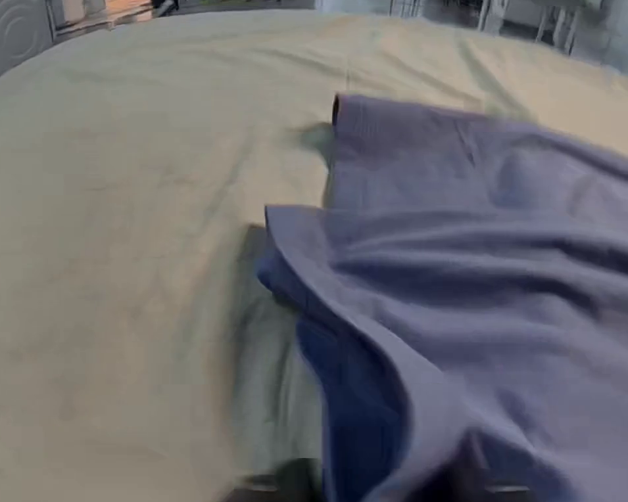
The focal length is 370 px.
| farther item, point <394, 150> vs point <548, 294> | Point <394, 150>. |
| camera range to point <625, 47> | 212.1 centimeters. |
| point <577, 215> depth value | 18.7 centimeters. |
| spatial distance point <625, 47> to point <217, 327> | 372.4 centimeters. |
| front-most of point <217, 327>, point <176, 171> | Point <217, 327>. |
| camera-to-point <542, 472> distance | 9.3 centimeters. |
